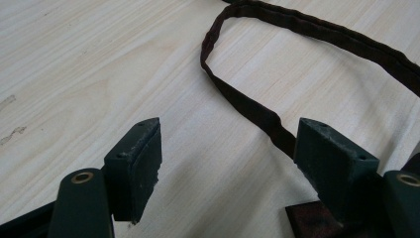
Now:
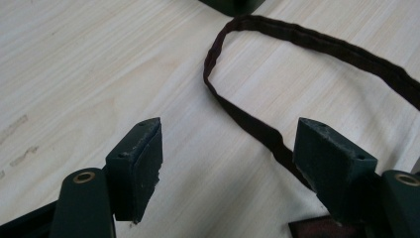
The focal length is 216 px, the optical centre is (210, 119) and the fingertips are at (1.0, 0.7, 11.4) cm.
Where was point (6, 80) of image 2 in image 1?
out of view
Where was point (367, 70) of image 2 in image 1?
[365, 58]
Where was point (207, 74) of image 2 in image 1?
[204, 58]
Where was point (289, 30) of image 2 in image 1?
[288, 16]
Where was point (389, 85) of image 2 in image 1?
[388, 72]
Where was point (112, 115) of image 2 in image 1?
[105, 97]
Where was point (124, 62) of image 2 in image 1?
[119, 45]
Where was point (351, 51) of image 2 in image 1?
[350, 37]
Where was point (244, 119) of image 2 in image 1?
[241, 103]
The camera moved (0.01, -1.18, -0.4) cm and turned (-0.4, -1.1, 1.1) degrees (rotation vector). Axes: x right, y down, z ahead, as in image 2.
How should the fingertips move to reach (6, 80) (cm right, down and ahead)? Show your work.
Same point in image 1: out of view, so can't triangulate
Depth by eye: about 16.5 cm
Right of the camera = (x - centre x) * depth / focal length = (6 - 210) * 16.5 / 216 = -15.6 cm
Down from the camera = (y - centre y) * depth / focal length = (80 - 119) * 16.5 / 216 = -3.0 cm
From the fingertips = (right, down, depth) - fingertips = (-15.6, -3.0, 16.5) - (1.0, 0.7, 11.4) = (-16.6, -3.7, 5.1) cm
Would the fingertips close on that exact spot? no
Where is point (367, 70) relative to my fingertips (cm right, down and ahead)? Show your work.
Same point in image 1: (365, 58)
Lens distortion: small
Corrected for the turn = (365, 58) rotated by (0.4, 1.1, -1.1) degrees = (370, 52)
Shift in y = 52 - 70 = -18 px
Pixels from centre = 52 - 119 = -67 px
Depth = (focal length * move down - pixels from centre * move ahead) / shift = (216 * (-1.18) - (-67) * (-0.4)) / (-18) = (-254.88 - 26.8) / (-18) = -281.68 / (-18) = 15.6 cm
Right of the camera = (x - centre x) * depth / focal length = (367 - 210) * 15.6 / 216 = 11.3 cm
Down from the camera = (y - centre y) * depth / focal length = (70 - 119) * 15.6 / 216 = -3.5 cm
From the fingertips = (right, down, depth) - fingertips = (11.3, -3.5, 15.6) - (1.0, 0.7, 11.4) = (10.3, -4.2, 4.2) cm
Would the fingertips close on that exact spot? no
